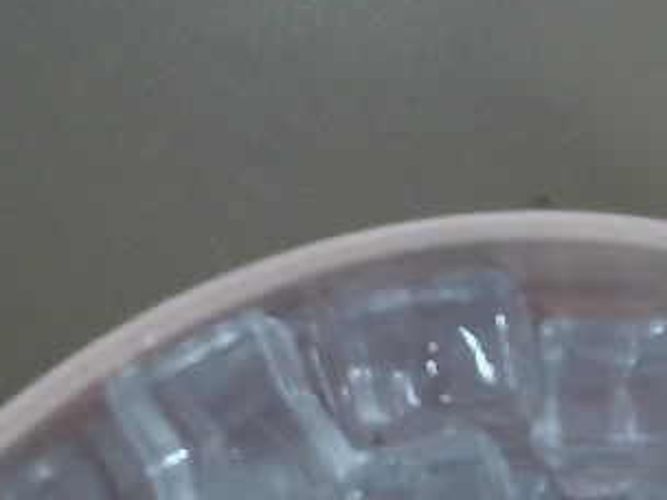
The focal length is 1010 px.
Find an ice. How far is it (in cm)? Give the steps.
Position in the image: (224, 424)
Edge pixels: (149, 472), (309, 389)
Size in pixels = sqrt((309 - 149)^2 + (472 - 389)^2) = 180 px
Real size ≈ 3.0 cm
Distance = focal length * real size / size in pixels = 1010 * 3.0 / 180 = 16.8 cm
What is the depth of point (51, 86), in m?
0.211
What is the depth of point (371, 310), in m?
0.175
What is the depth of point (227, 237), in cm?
21.4
